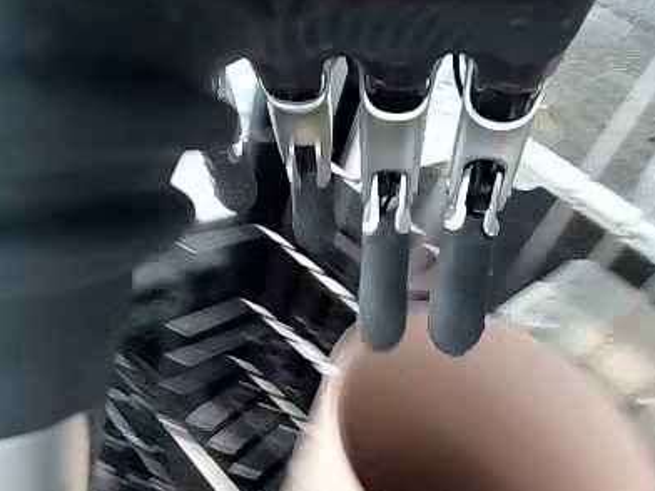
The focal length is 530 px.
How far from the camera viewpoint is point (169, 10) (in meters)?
0.050

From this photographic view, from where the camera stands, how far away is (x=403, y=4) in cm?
7.0

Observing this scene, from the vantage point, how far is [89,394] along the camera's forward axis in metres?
0.065

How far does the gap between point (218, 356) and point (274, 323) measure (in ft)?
0.108

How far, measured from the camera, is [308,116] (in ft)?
0.411

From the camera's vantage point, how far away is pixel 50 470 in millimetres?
64

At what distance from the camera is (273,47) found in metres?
0.069

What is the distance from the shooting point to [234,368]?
0.740ft

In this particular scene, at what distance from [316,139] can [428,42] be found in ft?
0.186

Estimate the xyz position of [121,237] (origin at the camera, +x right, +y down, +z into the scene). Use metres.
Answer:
(-0.022, -0.001, 0.057)

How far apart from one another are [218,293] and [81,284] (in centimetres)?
19.5

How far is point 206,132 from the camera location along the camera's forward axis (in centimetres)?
6.0

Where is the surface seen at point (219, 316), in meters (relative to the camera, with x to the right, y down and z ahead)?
(-0.049, 0.033, 0.241)

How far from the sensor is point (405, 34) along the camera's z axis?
0.075m

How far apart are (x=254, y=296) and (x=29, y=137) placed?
0.694 ft

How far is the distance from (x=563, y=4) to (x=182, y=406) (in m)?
0.185

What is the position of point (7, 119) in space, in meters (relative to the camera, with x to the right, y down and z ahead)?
(-0.026, -0.010, 0.045)

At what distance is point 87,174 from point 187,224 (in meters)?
0.015
